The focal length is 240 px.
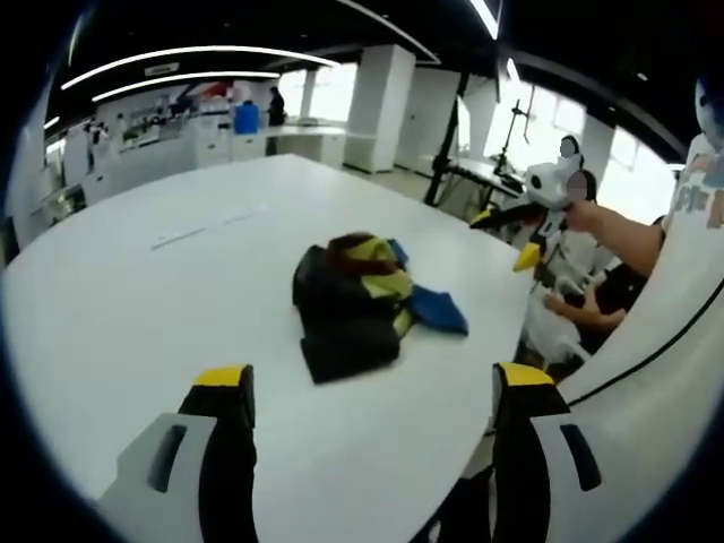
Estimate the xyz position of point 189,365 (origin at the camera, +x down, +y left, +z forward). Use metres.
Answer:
(0.108, 0.199, 0.191)

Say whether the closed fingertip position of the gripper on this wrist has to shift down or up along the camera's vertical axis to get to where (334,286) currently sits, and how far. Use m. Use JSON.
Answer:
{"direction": "up", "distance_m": 0.030}

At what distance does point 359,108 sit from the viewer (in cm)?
373.5

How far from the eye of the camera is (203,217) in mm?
445

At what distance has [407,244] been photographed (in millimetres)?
499

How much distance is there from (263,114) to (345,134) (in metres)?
1.385

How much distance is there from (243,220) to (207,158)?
1971 mm

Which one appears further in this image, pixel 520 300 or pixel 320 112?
pixel 320 112

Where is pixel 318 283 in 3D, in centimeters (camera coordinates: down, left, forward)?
(1.7, 5.7, 25.6)

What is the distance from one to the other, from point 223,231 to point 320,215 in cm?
22.6

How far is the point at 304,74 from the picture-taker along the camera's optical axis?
4.499 meters

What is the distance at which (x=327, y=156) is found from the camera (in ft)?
9.532

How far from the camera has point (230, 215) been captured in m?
0.474

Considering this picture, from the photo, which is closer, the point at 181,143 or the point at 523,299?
the point at 523,299

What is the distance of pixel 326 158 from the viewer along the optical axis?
290.6cm

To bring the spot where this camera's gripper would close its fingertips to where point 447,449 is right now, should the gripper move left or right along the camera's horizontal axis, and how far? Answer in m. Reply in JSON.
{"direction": "right", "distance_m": 0.077}

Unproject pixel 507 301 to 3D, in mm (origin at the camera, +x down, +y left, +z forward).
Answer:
(64, -253, 394)

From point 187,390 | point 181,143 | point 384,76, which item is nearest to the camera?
point 187,390

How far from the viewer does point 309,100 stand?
15.211 feet

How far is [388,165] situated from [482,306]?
4520 mm

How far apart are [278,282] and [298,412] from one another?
19.5 centimetres

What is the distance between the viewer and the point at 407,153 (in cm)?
463.6

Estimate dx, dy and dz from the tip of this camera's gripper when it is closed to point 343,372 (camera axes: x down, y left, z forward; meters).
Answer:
(0.059, 0.027, 0.108)

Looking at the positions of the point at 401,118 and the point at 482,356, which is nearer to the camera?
the point at 482,356

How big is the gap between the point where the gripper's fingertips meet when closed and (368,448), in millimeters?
125

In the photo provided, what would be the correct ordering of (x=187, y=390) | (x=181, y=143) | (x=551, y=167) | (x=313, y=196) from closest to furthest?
(x=187, y=390)
(x=551, y=167)
(x=313, y=196)
(x=181, y=143)

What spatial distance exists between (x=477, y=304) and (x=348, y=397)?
0.264 metres
